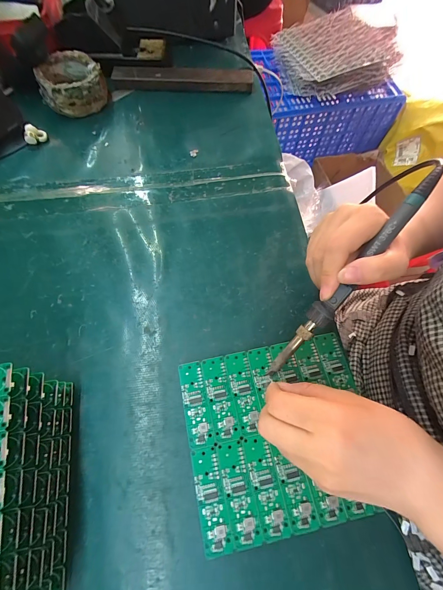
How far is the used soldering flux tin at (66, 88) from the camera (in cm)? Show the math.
Opposite edges: (36, 83), (106, 83)
Actual size: about 9.6 cm
Apparent size = 106 - 36 = 70 px
Focal length: about 270 px
Distance from the camera = focal length * actual size / apparent size = 270 * 9.6 / 70 = 37.0 cm
